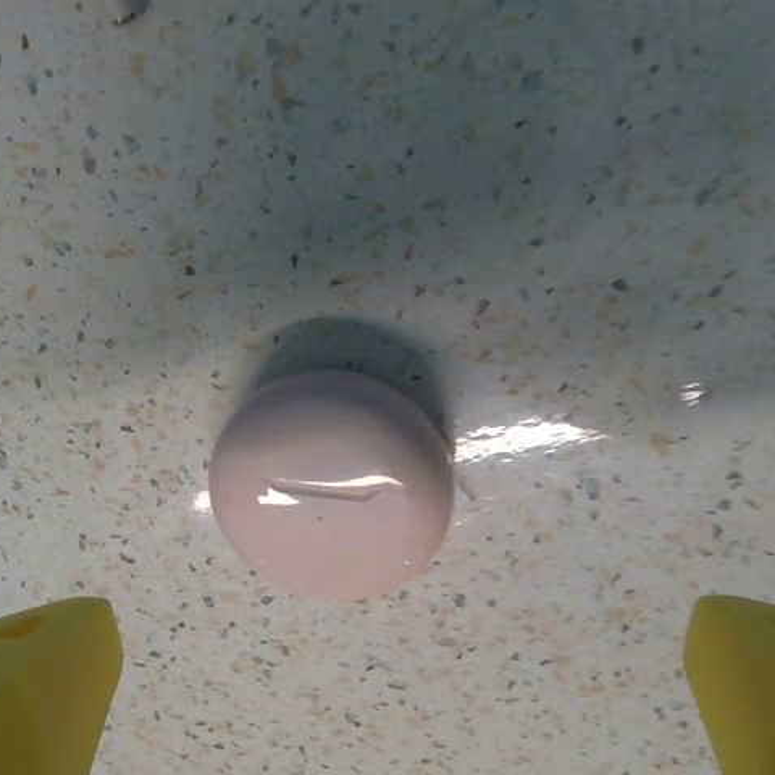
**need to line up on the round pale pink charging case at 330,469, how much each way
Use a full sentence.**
You point straight at the round pale pink charging case at 330,469 after moving 1.3 cm to the left and 0.8 cm up.

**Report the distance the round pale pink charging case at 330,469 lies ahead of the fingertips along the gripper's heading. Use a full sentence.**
The axial distance from the jaws to the round pale pink charging case at 330,469 is 3.1 cm.

